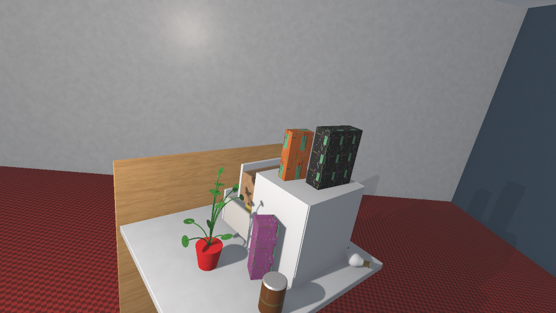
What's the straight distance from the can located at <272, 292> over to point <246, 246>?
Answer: ~338mm
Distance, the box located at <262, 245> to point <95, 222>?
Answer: ~2205mm
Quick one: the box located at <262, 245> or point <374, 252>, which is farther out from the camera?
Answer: point <374, 252>
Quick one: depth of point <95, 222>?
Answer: ~2488mm
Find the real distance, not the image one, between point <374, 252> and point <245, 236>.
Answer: ~1945mm
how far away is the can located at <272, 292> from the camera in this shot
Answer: ~803mm
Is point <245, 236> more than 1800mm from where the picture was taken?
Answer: no
